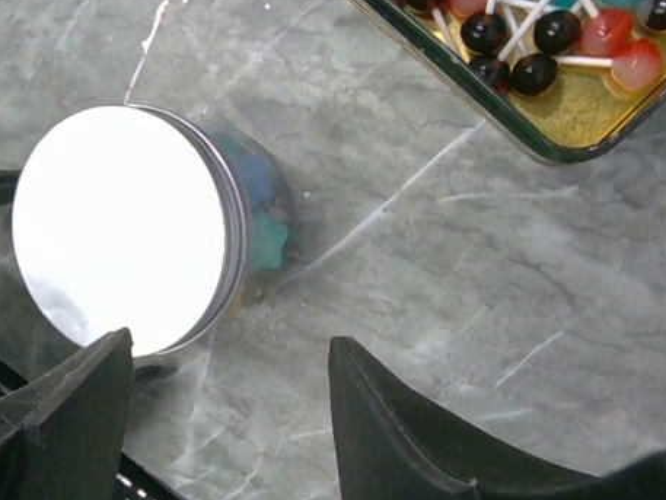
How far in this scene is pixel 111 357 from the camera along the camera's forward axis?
12.0cm

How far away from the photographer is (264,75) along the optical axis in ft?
0.827

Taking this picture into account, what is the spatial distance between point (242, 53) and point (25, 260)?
118 millimetres

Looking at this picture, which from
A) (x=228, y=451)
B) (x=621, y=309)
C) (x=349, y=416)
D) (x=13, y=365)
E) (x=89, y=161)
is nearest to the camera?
(x=349, y=416)

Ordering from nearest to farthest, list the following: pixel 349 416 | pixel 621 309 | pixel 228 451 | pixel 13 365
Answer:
pixel 349 416 → pixel 621 309 → pixel 228 451 → pixel 13 365

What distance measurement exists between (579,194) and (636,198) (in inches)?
0.68

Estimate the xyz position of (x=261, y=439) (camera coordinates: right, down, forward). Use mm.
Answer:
(-31, 80, 265)

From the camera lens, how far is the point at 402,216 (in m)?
0.244

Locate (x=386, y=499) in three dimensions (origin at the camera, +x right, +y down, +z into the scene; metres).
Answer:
(0.007, 0.032, 0.081)

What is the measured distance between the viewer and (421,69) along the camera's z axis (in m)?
0.238

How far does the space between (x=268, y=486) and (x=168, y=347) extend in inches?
4.00

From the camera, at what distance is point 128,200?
0.194 meters

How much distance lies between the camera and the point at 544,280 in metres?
0.234

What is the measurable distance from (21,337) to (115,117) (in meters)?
0.155

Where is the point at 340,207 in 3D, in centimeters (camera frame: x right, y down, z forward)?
(0.2, -1.6, 24.9)

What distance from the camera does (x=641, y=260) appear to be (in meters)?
0.226

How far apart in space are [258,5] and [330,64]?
3.8 cm

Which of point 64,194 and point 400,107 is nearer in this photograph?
point 64,194

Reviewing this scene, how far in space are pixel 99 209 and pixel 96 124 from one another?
0.027 m

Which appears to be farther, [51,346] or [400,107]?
[51,346]

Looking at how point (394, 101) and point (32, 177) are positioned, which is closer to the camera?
point (32, 177)

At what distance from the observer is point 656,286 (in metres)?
0.226

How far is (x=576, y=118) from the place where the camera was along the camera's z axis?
22.3 cm
